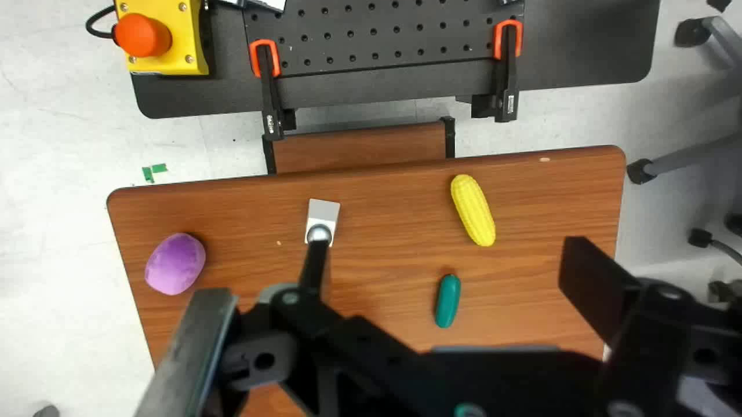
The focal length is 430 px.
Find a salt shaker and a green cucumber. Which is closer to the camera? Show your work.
Salt shaker: pixel (322, 216), depth ≈ 45.0 cm
Green cucumber: pixel (448, 302), depth ≈ 51.9 cm
Depths: 45.0 < 51.9
Closer to the camera: salt shaker
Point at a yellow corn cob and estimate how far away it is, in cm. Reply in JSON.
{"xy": [473, 209], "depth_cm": 45.4}
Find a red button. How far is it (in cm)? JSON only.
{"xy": [143, 35], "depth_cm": 39.4}
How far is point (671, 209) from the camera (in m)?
1.370
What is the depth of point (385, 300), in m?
0.539
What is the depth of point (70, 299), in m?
1.338
